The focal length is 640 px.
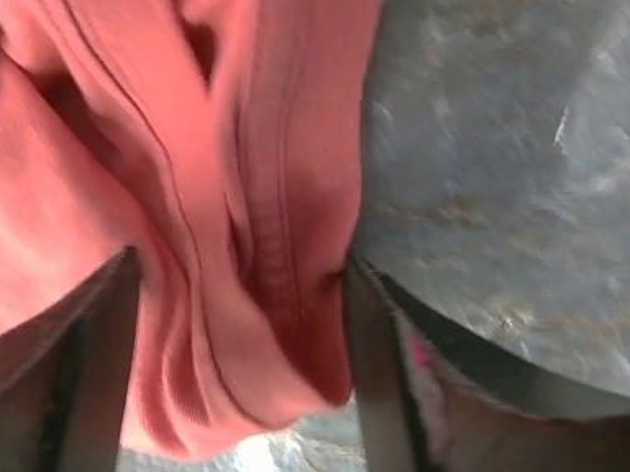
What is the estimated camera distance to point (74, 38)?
0.115 m

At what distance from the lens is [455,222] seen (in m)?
0.144

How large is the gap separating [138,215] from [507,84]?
0.084 meters

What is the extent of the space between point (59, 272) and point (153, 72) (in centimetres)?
5.4

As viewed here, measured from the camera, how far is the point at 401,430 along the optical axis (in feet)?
0.301

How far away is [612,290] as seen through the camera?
14.3 centimetres

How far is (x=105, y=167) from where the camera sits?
143mm

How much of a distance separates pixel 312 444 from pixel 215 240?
76mm

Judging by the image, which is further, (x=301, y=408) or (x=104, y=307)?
(x=301, y=408)

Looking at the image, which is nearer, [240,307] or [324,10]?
[324,10]

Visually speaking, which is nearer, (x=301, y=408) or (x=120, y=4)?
(x=120, y=4)

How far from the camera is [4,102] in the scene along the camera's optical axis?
0.422ft

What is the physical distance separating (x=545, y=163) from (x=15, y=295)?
0.408ft

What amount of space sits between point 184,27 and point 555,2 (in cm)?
7.0

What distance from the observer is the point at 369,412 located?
11.3 cm

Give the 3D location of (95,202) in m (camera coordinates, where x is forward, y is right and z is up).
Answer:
(0.140, -0.049, 0.007)

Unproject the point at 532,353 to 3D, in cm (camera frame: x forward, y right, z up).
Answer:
(15.4, 4.9, -2.6)

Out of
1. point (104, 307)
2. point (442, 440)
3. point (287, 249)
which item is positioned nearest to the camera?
point (442, 440)

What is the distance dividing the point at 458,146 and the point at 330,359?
5.3 cm

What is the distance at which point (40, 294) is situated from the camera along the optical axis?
15.0 centimetres

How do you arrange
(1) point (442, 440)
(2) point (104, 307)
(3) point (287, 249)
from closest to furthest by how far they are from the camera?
(1) point (442, 440) < (2) point (104, 307) < (3) point (287, 249)

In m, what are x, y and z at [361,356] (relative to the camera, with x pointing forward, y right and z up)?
(0.120, 0.008, -0.022)

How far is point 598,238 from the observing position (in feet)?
0.456
